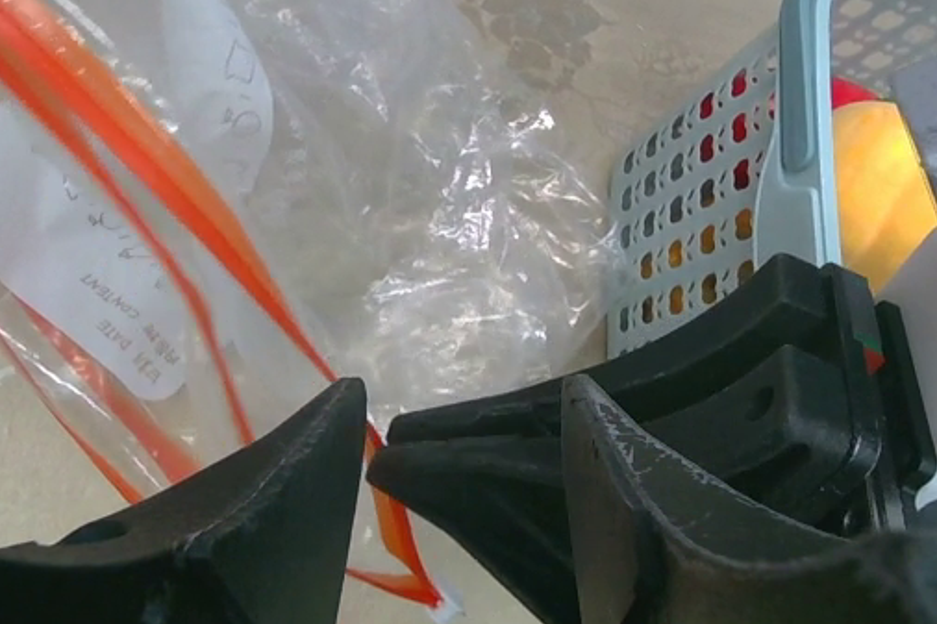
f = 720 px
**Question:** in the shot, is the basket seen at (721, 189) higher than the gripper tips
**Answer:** Yes.

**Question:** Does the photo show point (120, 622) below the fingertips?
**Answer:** Yes.

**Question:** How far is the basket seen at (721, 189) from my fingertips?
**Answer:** About 7.9 in straight-line.

